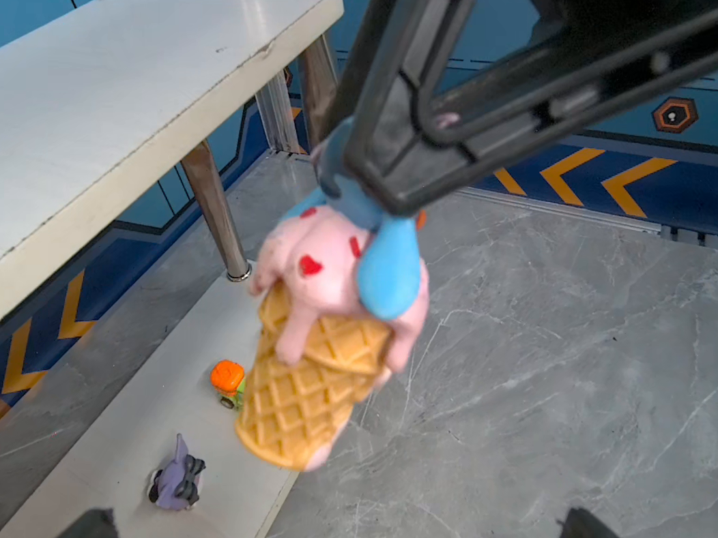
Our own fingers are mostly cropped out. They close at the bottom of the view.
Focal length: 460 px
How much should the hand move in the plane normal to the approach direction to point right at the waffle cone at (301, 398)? left 0.008 m, then up 0.025 m
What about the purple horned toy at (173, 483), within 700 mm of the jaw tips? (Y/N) Y
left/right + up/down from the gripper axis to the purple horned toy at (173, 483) left 0.125 m, then down 0.201 m
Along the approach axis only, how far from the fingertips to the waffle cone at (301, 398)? around 0.010 m
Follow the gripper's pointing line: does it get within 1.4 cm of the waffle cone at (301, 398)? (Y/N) N
